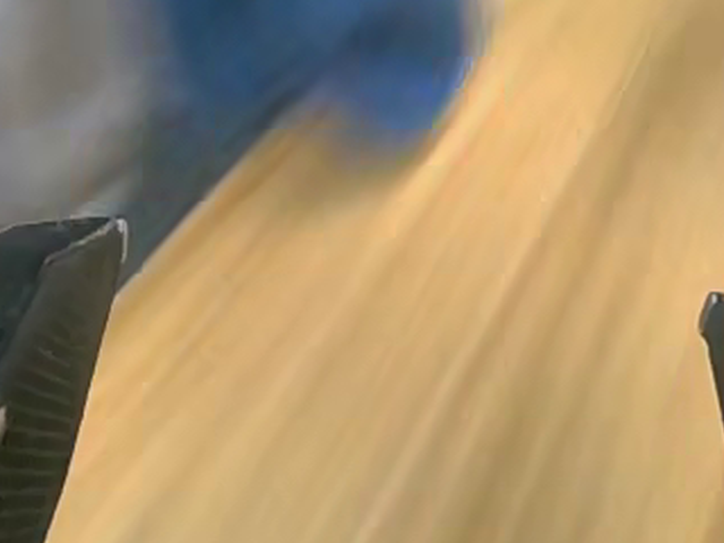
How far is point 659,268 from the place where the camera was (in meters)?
0.31

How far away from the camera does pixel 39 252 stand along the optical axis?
0.263 ft

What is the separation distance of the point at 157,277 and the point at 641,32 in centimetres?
23.1

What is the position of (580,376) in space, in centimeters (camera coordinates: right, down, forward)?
(6.8, 3.3, 28.2)

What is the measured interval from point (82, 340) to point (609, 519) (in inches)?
7.96

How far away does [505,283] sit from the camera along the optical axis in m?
0.30

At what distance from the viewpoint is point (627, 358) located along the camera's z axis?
28.5 centimetres

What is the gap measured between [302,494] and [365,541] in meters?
0.02

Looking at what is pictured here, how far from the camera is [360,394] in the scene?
0.28 metres

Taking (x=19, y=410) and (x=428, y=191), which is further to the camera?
(x=428, y=191)

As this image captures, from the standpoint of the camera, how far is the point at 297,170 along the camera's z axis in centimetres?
33.9

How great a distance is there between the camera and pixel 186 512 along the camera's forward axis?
0.26 metres

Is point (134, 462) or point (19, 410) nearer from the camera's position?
point (19, 410)

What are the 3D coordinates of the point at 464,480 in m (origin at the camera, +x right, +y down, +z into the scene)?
(0.030, 0.061, 0.263)

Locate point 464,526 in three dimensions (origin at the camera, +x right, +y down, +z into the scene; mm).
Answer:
(29, 72, 255)

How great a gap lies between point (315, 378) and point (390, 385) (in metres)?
0.02

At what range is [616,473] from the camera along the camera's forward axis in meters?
0.26

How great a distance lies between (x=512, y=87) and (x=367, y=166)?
0.07 m

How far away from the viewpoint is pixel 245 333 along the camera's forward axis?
0.30 m

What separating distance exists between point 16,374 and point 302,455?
0.679ft

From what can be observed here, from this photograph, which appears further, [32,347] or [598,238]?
[598,238]
